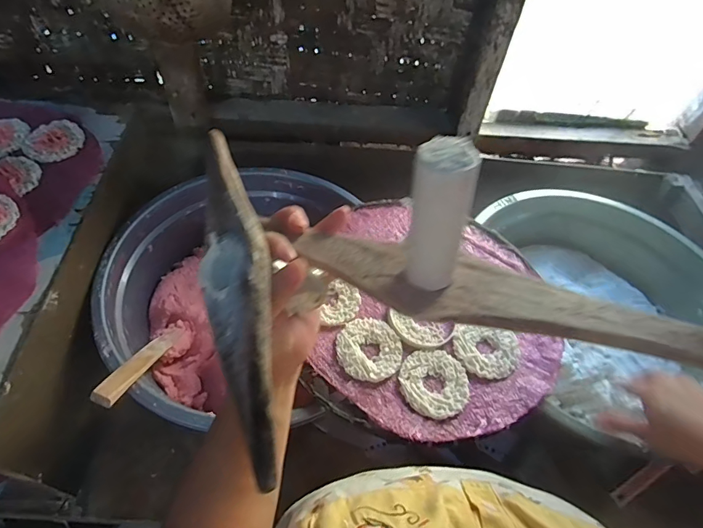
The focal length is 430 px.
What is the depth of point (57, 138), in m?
0.622
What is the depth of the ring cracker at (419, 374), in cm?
50.0
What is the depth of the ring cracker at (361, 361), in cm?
52.1
